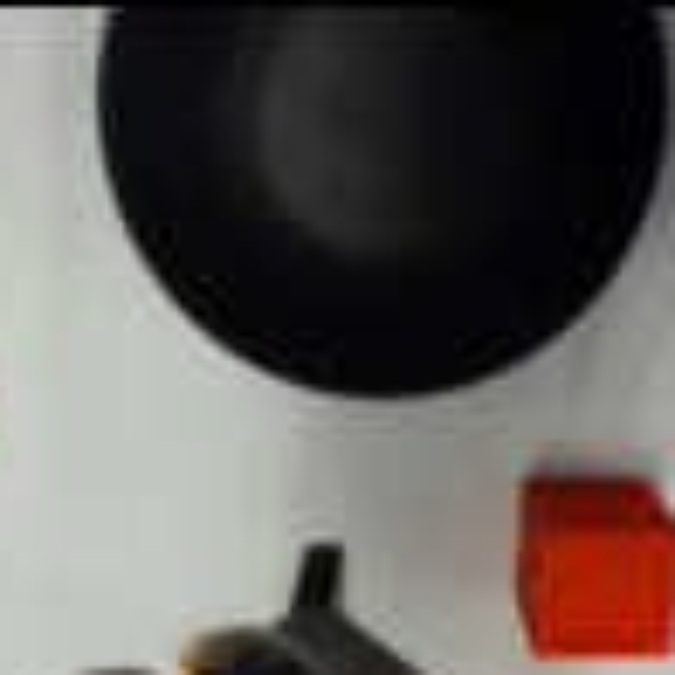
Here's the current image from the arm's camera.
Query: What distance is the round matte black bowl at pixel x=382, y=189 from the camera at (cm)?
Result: Approx. 32.9 centimeters.
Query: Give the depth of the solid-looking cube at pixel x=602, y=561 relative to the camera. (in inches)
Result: Approx. 11.9 inches.
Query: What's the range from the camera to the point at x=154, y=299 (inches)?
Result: Approx. 13.7 inches.
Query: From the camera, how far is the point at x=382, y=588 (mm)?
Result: Approx. 365 millimeters.
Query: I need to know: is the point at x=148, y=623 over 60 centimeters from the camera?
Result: Nope.
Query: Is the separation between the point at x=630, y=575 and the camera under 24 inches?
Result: Yep.
